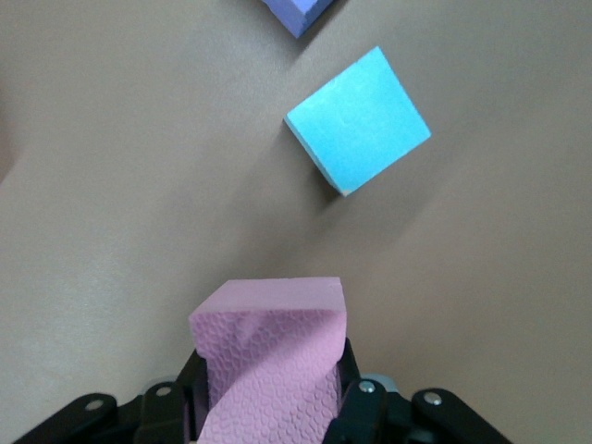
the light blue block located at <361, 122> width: 6.3 centimetres
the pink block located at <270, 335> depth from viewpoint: 13.5 centimetres
